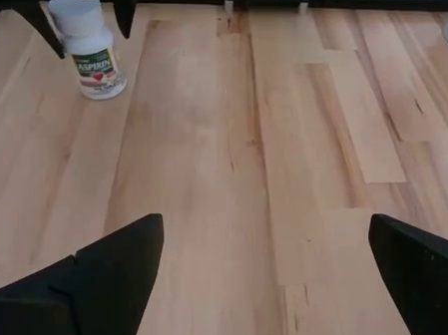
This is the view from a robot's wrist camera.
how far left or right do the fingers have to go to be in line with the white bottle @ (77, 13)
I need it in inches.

left: 6.0 in

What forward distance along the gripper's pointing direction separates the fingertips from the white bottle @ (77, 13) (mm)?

213 mm

